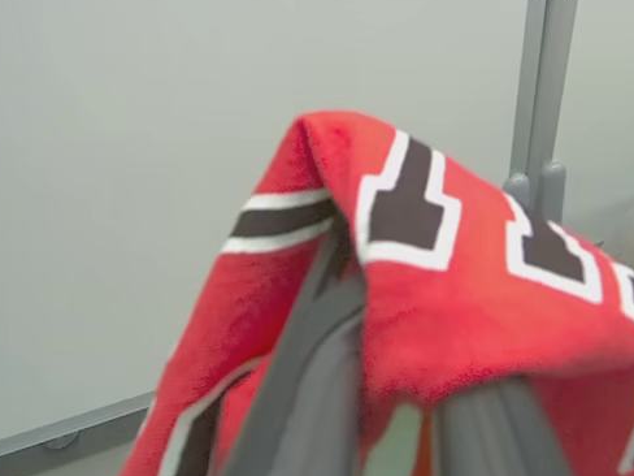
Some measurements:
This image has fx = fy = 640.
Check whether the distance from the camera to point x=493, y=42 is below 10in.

No.

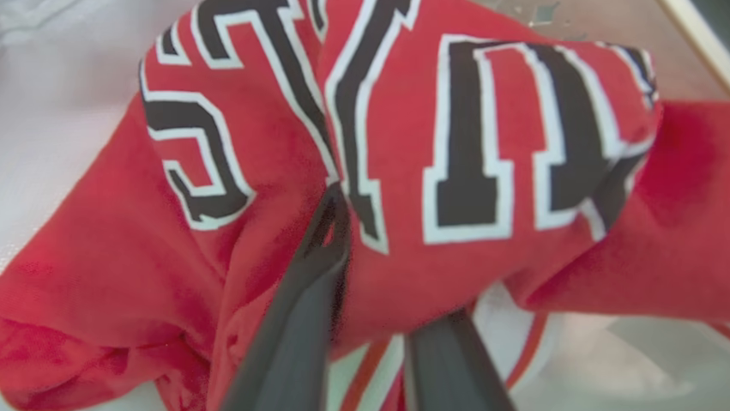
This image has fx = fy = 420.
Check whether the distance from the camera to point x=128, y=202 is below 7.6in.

Yes.

